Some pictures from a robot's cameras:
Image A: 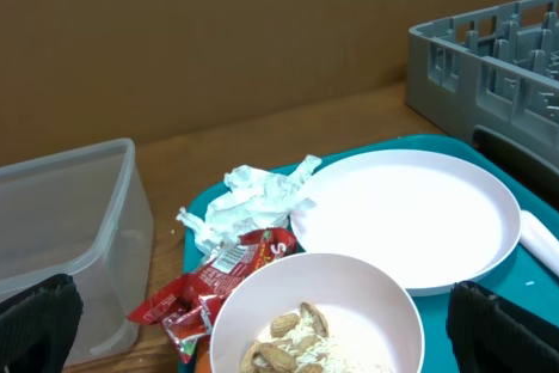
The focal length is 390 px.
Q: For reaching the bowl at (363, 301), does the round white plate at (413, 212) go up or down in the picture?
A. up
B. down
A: B
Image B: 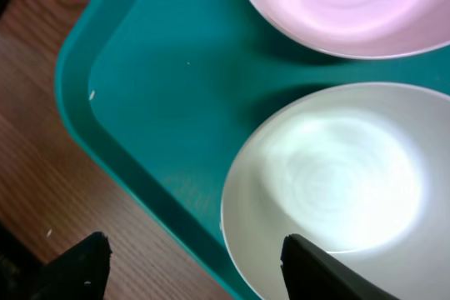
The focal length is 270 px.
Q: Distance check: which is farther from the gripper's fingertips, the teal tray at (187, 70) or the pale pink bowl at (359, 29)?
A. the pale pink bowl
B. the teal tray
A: A
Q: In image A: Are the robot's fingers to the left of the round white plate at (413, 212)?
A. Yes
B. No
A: A
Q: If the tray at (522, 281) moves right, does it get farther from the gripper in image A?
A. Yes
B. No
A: A
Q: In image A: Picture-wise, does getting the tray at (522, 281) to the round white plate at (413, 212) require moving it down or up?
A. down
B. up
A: B
